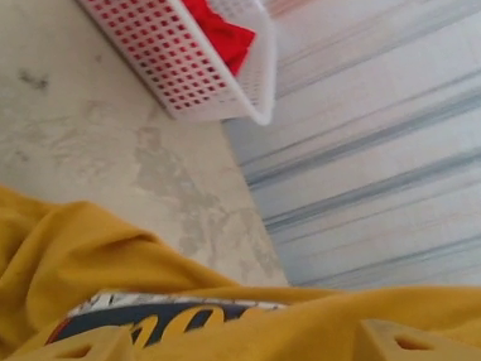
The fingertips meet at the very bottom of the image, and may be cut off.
Under 300 millimeters from my fingertips to the basket at pixel <139, 17>? Format: JSON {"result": false}
